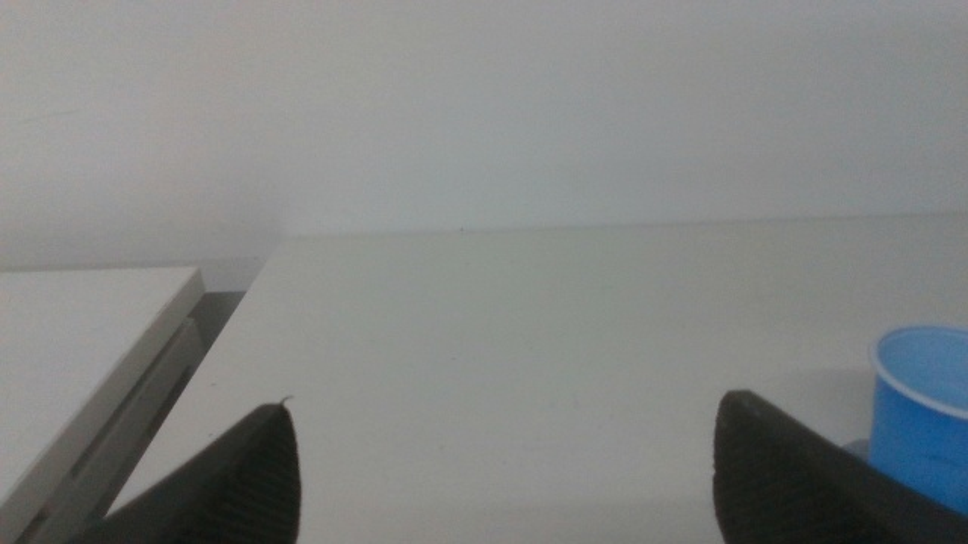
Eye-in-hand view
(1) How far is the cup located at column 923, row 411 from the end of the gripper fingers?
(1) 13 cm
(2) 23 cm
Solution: (2)
